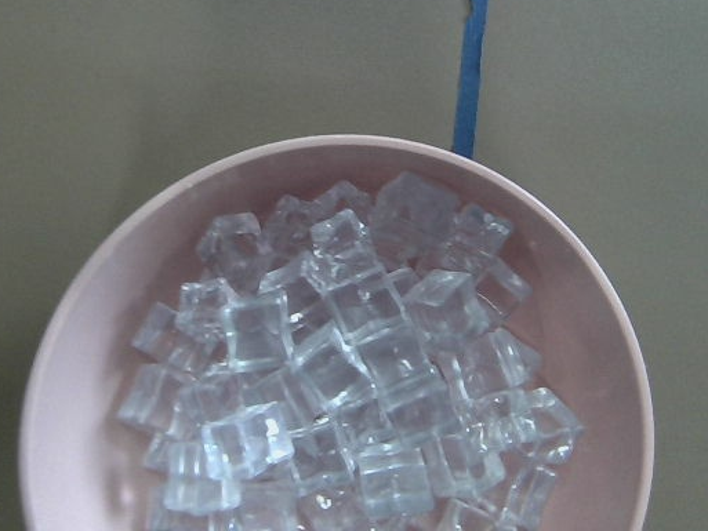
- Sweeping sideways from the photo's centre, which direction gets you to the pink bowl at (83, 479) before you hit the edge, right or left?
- left
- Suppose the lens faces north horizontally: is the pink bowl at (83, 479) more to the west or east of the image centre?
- west
